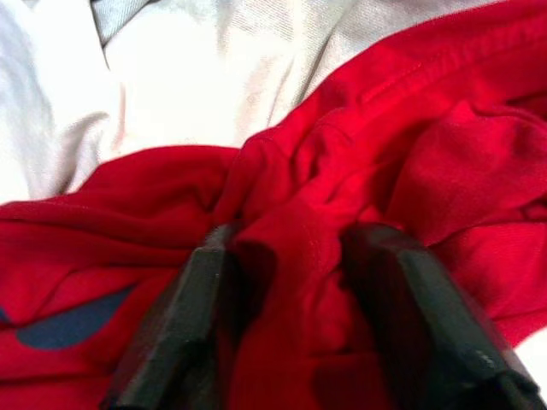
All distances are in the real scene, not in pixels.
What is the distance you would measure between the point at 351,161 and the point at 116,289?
7.7 cm

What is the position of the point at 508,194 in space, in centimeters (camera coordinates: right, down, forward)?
(5.6, -0.3, 8.3)

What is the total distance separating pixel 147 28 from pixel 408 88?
0.323ft

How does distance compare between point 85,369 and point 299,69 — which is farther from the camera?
point 299,69

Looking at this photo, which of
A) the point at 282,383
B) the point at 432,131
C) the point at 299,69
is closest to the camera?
the point at 282,383

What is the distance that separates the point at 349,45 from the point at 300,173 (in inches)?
2.04

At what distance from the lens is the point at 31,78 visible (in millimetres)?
118

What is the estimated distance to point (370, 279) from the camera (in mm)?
76

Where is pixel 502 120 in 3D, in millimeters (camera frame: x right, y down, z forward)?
(61, -23, 92)

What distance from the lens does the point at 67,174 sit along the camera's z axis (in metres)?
0.116

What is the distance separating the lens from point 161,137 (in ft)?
0.394

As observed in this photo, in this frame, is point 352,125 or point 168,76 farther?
point 168,76

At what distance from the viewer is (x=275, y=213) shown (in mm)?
87

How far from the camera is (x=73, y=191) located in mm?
113

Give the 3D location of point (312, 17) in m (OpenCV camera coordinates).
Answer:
(0.013, -0.068, 0.126)

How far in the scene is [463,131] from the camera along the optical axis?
0.295 ft

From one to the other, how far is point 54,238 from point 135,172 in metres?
0.031

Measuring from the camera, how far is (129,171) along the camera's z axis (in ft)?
0.374

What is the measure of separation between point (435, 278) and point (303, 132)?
0.065 meters

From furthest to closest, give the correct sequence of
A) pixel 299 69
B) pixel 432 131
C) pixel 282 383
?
pixel 299 69 → pixel 432 131 → pixel 282 383

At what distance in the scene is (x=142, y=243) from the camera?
102 mm

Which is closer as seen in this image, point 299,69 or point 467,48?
point 467,48
